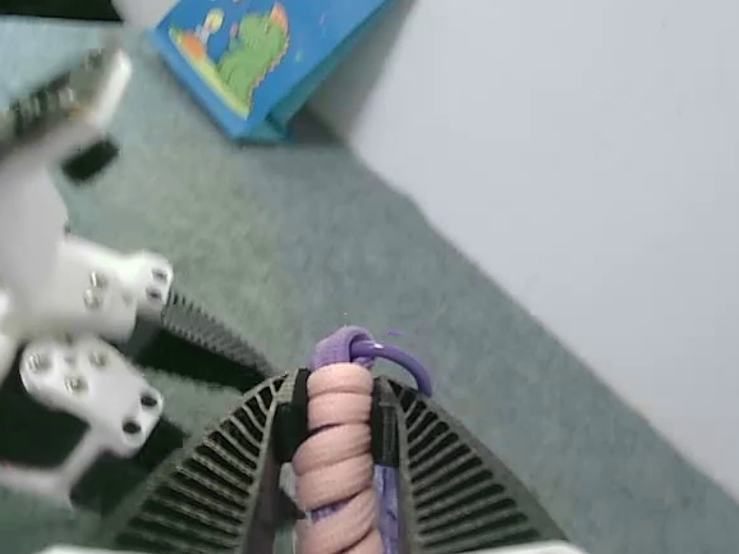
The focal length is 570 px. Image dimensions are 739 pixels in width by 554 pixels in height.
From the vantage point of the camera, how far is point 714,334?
0.477 m

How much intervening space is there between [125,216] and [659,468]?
0.487 metres

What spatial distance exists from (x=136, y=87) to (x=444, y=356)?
422 mm

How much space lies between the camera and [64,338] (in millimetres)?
159

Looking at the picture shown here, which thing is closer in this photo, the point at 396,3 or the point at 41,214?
the point at 41,214

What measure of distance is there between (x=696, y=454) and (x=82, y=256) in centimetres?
53.2

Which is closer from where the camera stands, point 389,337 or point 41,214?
point 41,214

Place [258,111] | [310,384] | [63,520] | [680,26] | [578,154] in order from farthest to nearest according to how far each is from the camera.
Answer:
[258,111] > [578,154] > [680,26] > [63,520] > [310,384]

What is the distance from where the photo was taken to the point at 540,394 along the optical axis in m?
0.499

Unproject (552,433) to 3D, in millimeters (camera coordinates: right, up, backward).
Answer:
(150, -128, -471)

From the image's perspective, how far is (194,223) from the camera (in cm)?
48.8

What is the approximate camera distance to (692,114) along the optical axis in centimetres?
45.1

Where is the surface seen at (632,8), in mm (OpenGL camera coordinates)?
(212, 216, -462)

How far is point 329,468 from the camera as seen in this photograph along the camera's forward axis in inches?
4.36

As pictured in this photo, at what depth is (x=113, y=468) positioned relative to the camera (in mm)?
163

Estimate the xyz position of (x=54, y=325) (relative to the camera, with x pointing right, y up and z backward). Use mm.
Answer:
(-84, -13, -156)

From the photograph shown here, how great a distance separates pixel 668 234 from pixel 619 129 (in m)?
0.098

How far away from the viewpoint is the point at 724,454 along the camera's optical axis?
494mm

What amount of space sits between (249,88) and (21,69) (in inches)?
8.37

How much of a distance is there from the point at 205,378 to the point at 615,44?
0.440 metres

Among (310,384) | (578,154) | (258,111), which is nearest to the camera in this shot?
(310,384)

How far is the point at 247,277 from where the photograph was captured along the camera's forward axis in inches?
18.27

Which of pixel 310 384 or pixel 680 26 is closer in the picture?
pixel 310 384
